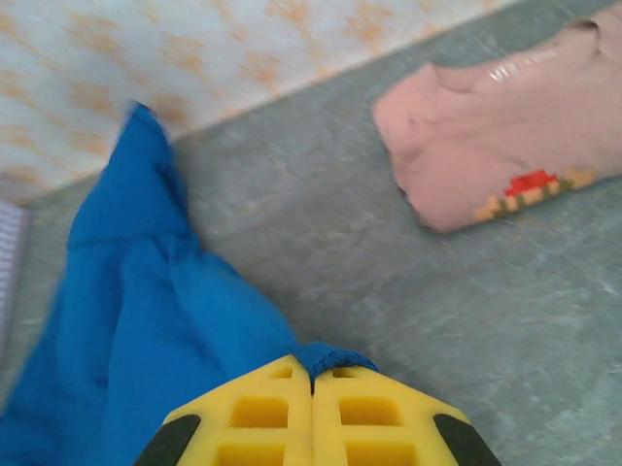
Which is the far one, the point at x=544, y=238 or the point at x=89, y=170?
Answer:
It would be the point at x=89, y=170.
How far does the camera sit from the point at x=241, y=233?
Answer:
Estimated at 44.0 centimetres.
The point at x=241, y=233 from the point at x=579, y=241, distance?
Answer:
The distance is about 33.1 centimetres.
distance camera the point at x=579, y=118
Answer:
About 31.3 centimetres.
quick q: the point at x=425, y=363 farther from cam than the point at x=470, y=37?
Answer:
No.
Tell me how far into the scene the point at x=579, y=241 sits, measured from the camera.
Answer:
About 31.4 centimetres.
